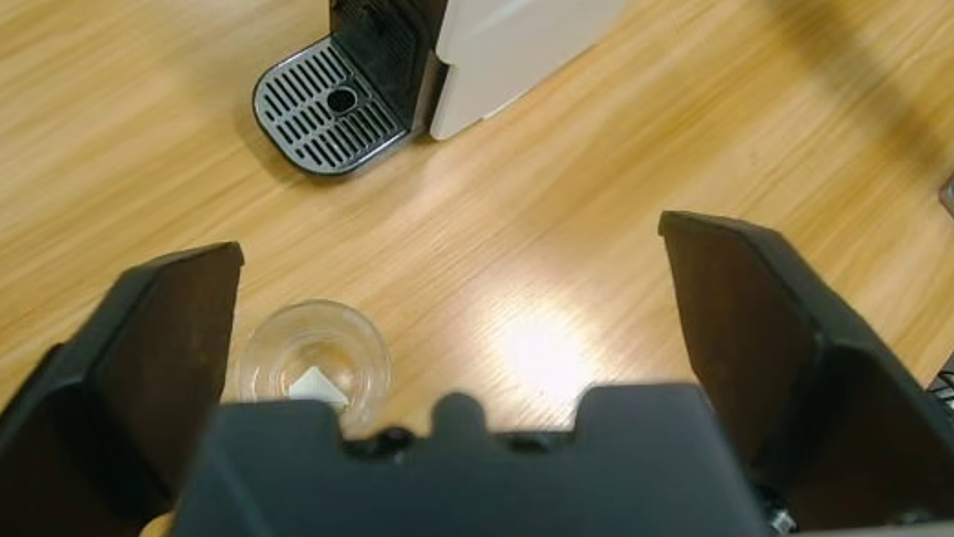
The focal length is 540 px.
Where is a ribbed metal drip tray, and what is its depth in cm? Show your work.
Pixel: (317, 107)
Endpoints: (279, 65), (366, 162)
Span in pixels = sqrt((366 - 279)**2 + (162 - 65)**2) = 130 px
True span ~ 8.2 cm
Distance = focal length * true span / span in pixels = 540 * 8.2 / 130 = 34.1 cm
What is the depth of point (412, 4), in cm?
25.9
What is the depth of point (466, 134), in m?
0.391
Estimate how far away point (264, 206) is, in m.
0.352
